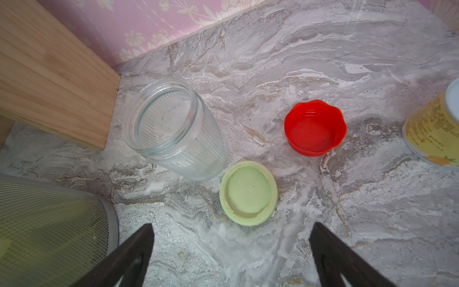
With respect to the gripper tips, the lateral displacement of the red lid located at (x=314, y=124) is twelve centimetres to the right.
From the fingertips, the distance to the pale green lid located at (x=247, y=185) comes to thirteen centimetres.
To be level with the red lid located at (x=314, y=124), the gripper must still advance sixteen centimetres.
